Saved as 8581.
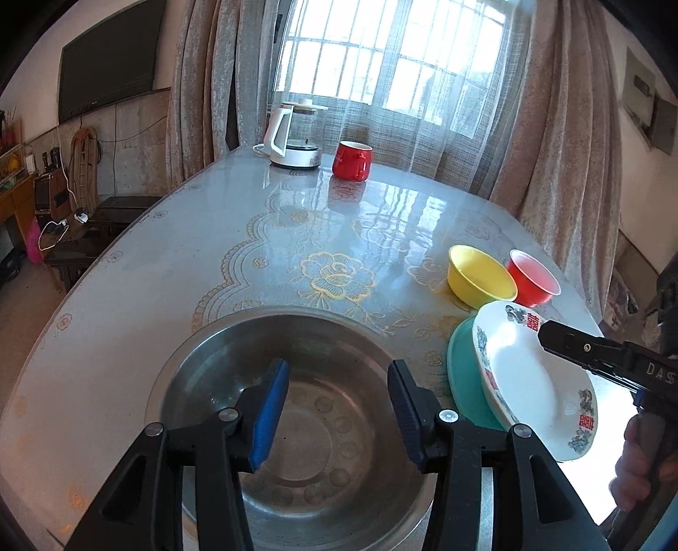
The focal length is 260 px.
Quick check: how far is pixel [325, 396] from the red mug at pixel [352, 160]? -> 51.3 cm.
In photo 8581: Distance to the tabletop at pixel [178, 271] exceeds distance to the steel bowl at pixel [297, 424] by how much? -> 8.8 cm.
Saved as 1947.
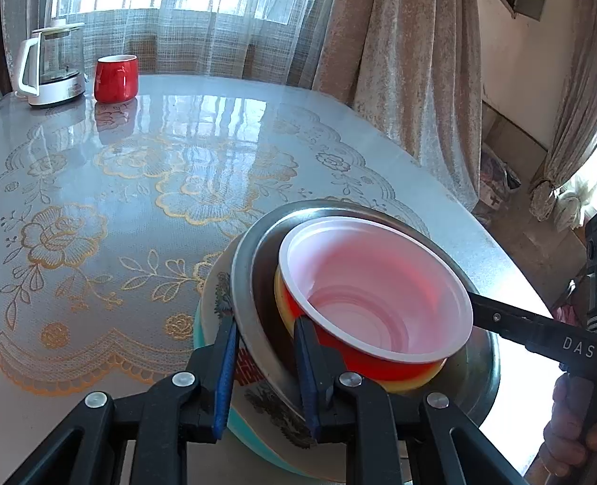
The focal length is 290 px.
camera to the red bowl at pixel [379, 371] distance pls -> 11.3 cm.
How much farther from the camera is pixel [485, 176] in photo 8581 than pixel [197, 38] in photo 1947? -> 18.4 cm.
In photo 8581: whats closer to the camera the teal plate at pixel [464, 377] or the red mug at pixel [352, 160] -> The teal plate.
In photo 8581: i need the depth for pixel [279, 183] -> 49.7 cm.
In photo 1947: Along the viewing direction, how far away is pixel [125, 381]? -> 14.0 cm.
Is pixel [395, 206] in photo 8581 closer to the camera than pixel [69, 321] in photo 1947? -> No.
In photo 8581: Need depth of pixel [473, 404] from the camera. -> 20.0 cm.
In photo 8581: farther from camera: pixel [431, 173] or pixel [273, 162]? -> Pixel [431, 173].
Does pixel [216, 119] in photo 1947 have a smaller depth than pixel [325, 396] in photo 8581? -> No.
